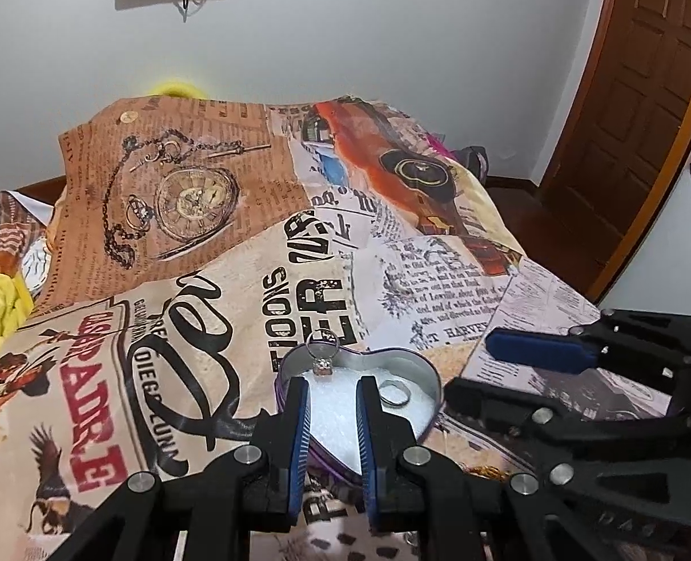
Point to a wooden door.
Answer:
(644, 75)

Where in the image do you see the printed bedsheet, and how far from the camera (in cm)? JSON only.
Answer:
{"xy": [199, 298], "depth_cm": 28.8}

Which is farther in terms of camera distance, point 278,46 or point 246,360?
point 278,46

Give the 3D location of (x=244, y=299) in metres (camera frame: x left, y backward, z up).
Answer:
(0.086, -0.291, -0.016)

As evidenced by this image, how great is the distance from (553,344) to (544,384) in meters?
0.14

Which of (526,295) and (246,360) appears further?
(526,295)

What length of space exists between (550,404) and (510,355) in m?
0.05

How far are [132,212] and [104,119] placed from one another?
20.8 cm

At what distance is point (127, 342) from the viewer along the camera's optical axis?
0.22m

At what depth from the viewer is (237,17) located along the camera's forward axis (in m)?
0.96

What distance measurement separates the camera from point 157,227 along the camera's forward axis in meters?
0.44

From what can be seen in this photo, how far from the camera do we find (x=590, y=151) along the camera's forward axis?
155.6 cm

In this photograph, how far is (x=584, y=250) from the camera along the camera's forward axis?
1689 mm

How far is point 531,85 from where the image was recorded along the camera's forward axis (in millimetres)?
1540

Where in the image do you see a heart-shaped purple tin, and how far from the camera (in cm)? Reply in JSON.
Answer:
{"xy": [413, 360], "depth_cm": 22.6}

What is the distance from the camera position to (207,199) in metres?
0.48

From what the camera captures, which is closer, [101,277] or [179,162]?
[101,277]

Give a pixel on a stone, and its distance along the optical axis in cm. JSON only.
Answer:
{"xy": [322, 359], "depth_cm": 22.2}

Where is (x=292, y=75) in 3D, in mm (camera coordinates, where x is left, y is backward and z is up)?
(202, -1208, 815)

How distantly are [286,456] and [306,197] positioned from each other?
397 mm

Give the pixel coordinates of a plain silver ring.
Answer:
[396,392]

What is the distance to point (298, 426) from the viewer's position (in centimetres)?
9.4
